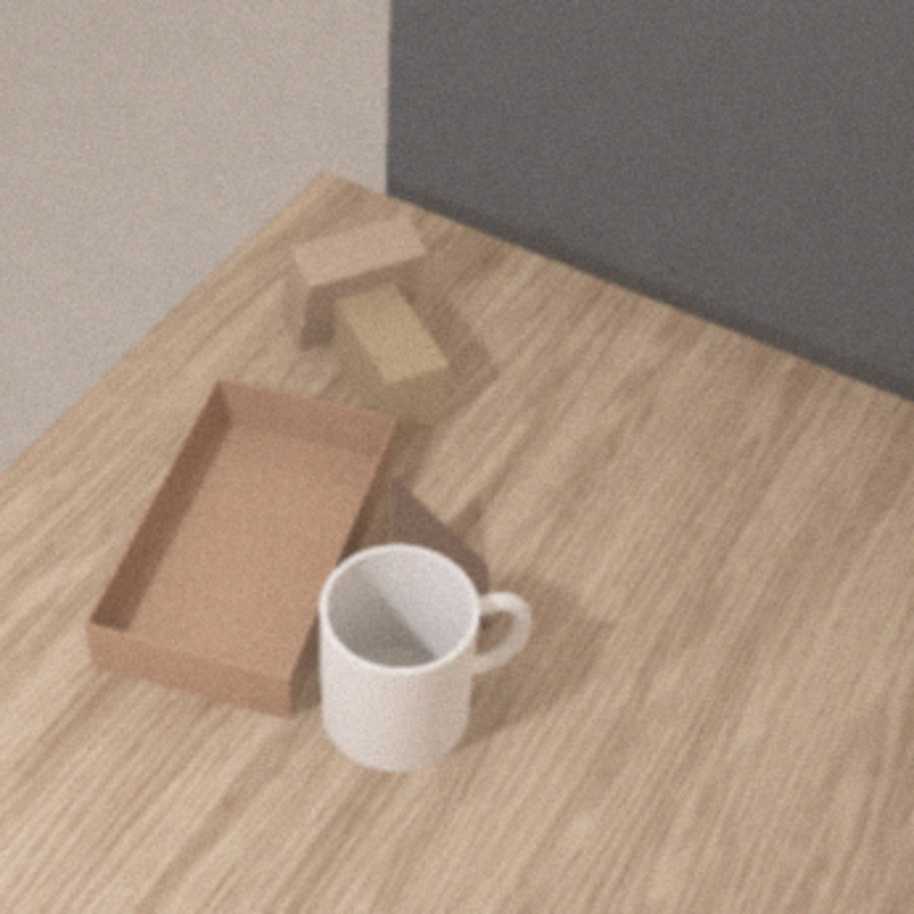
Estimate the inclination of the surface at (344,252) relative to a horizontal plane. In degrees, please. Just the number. 16
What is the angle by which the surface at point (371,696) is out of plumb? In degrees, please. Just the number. 0
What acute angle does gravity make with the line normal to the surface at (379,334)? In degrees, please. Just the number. 1
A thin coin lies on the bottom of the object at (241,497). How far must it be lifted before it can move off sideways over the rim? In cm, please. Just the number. 4
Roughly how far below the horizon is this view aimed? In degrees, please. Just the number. 47
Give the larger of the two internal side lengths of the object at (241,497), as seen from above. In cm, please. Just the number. 21
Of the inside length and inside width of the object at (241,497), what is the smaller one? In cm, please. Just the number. 12
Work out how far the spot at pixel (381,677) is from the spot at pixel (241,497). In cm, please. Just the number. 23
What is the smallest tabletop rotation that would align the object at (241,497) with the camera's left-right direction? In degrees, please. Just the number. 75
